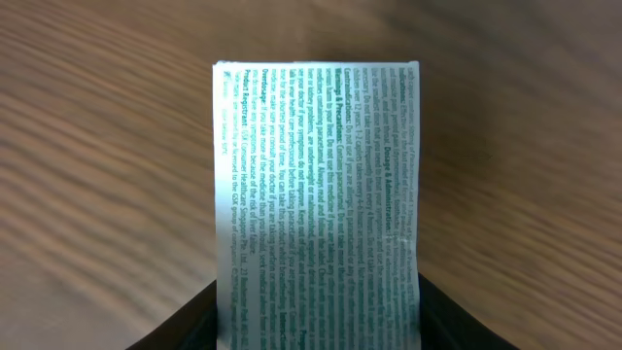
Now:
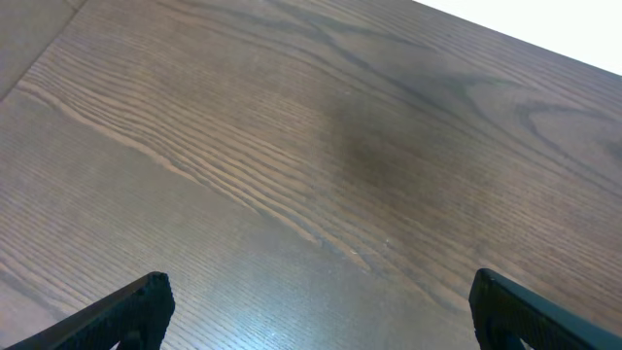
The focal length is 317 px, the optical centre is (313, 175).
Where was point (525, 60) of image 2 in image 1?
out of view
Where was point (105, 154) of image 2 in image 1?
out of view
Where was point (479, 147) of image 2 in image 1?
[547, 110]
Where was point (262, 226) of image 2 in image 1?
[55, 310]
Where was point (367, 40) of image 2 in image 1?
out of view
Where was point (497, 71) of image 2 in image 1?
out of view
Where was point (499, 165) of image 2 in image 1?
[593, 155]
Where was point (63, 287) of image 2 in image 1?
out of view
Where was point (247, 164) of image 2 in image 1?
[23, 172]
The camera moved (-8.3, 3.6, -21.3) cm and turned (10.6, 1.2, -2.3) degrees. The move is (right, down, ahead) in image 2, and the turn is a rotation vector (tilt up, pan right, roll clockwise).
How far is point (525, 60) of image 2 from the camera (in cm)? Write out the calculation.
Match in image 1: out of view, so can't triangulate
Estimated depth ≈ 41.0 cm
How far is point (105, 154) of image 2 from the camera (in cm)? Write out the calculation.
Match in image 1: out of view, so can't triangulate
Estimated depth ≈ 38.7 cm
